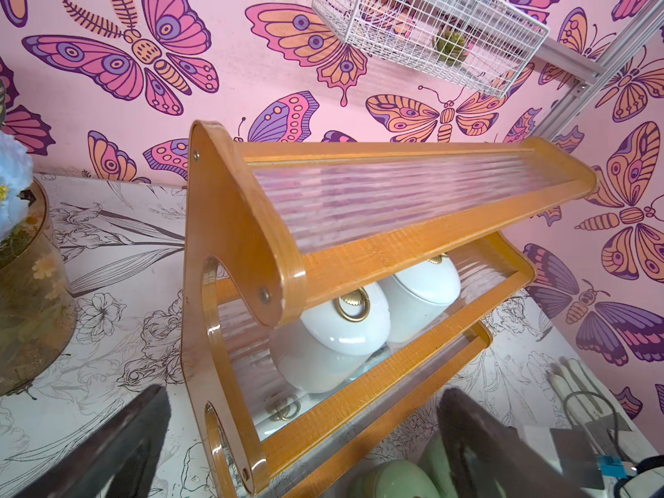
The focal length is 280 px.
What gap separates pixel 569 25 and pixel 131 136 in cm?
84.9

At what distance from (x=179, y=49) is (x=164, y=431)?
0.476 m

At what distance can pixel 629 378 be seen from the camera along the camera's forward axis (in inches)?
25.37

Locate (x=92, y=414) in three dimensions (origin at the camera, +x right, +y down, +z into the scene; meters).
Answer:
(-0.251, 0.163, 0.272)

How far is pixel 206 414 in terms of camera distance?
254mm

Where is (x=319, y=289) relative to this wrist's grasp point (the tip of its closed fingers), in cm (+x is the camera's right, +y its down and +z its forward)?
(0.4, -3.3, 1.7)

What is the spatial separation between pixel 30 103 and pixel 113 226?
0.638ft

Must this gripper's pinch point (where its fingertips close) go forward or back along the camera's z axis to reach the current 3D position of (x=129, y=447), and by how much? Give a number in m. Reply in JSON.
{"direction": "back", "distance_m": 0.029}

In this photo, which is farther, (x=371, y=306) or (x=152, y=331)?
(x=152, y=331)

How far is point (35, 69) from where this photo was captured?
1.105 ft

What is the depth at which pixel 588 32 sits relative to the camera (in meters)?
0.616

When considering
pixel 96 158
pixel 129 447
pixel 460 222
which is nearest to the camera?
pixel 129 447

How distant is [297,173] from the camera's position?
167 millimetres

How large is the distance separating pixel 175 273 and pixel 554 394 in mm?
701

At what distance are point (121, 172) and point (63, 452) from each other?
1.341 ft

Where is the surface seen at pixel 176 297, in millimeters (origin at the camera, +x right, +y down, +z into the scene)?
(-224, 65, 382)

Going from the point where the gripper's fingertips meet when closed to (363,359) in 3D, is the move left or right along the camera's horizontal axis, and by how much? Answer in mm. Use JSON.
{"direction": "right", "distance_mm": 29}

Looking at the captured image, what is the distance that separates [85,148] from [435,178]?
53.8 centimetres

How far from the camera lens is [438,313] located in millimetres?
251

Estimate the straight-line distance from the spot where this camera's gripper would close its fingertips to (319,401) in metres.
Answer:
0.150

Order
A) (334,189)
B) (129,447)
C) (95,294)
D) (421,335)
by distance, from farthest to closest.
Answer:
(95,294) > (421,335) > (334,189) > (129,447)

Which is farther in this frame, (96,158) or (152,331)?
(96,158)

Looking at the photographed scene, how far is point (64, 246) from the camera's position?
361mm

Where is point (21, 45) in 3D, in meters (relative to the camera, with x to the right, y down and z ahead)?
(-0.399, -0.246, 0.317)

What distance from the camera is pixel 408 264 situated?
0.152 metres

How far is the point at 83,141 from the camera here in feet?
1.370

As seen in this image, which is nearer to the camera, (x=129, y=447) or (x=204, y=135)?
(x=129, y=447)
